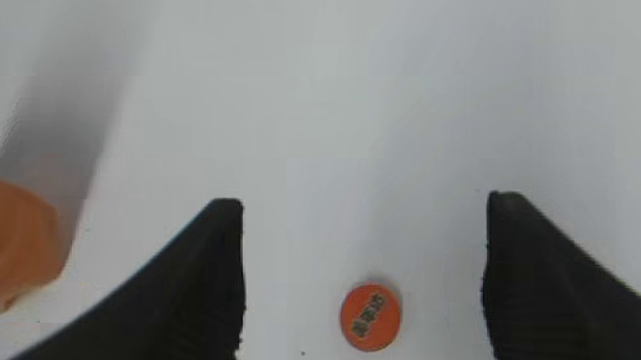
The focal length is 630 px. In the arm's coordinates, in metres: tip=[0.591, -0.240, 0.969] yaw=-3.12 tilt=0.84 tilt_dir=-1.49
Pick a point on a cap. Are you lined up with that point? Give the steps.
Cap: at (369, 315)
Where the gripper would land, going straight down: (383, 331)
Gap right in the image ≈ -0.007 m
Gap up in the image ≈ 0.007 m
Image right, in the arm's axes = (cos(yaw), sin(yaw)) = (cos(-3.12), sin(-3.12)) = (-1.000, -0.022)
Image up, in the arm's axes = (-sin(yaw), cos(yaw)) = (0.022, -1.000)
Move = gap right × image right + gap up × image up = -0.007 × (-1.000, -0.022) + 0.007 × (0.022, -1.000) = (0.007, -0.007) m
New position = tip + move = (0.591, -0.240) + (0.007, -0.007) = (0.598, -0.247) m
Distance to move = √(0.007² + (-0.007)²) = 0.010 m
Lined up (within 0.02 m)? 0.010 < 0.02, so yes
